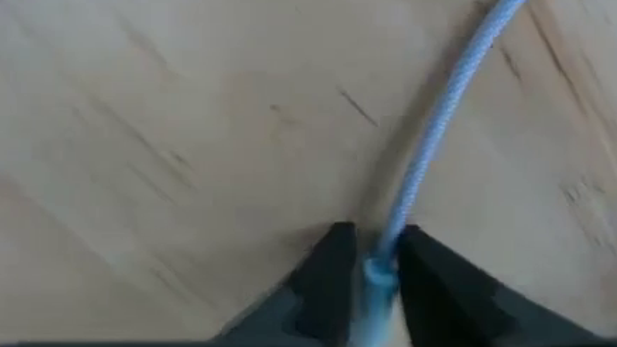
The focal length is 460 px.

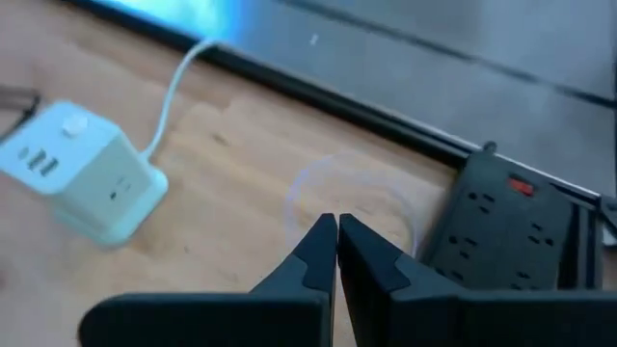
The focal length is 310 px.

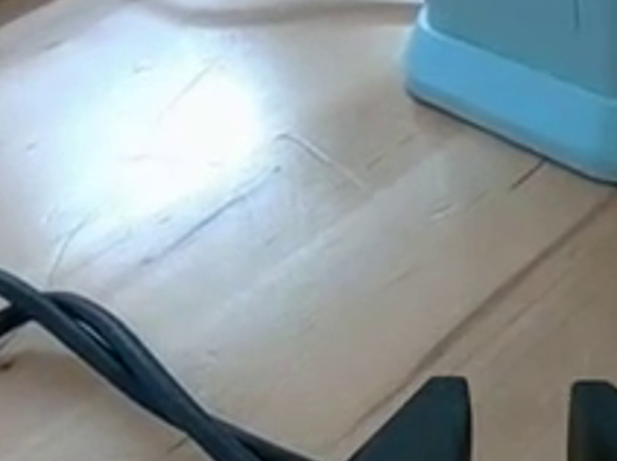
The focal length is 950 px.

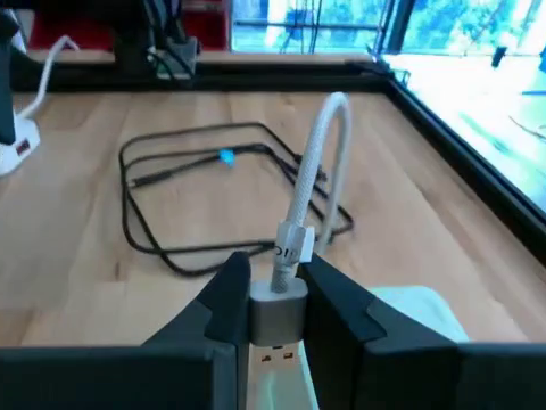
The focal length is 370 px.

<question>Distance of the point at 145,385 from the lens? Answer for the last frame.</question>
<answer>3.4 cm.</answer>
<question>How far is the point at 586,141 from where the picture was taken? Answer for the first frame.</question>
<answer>9.8 cm.</answer>
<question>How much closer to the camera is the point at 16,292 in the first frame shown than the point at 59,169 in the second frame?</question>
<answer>10.6 cm.</answer>
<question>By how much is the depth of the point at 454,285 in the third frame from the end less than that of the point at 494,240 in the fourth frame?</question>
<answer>26.3 cm.</answer>
